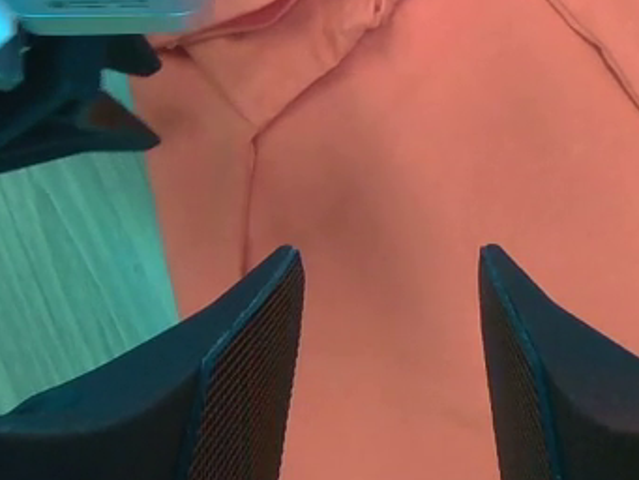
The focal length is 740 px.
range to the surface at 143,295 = 34.6 cm.
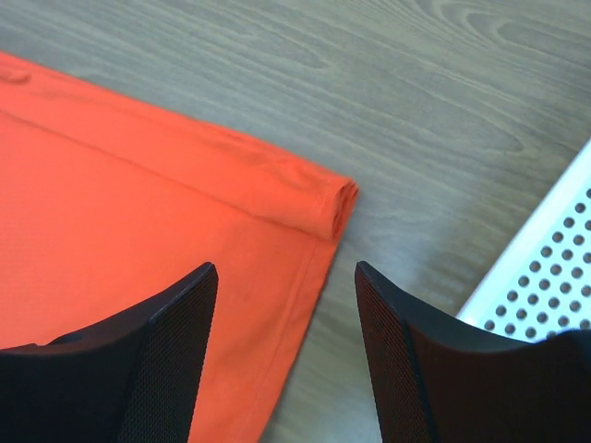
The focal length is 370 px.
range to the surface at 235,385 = 25.3 cm.
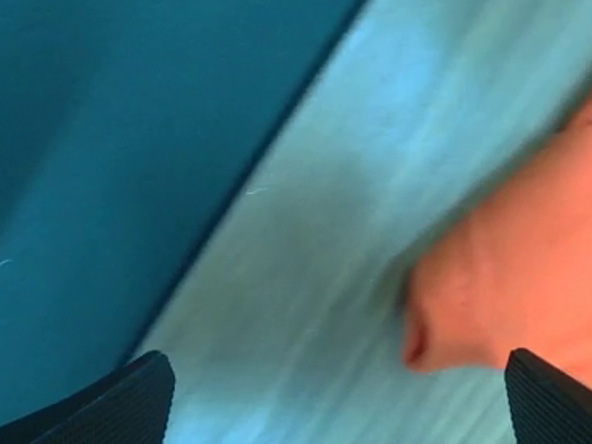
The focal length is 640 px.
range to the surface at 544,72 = 16.2 cm.
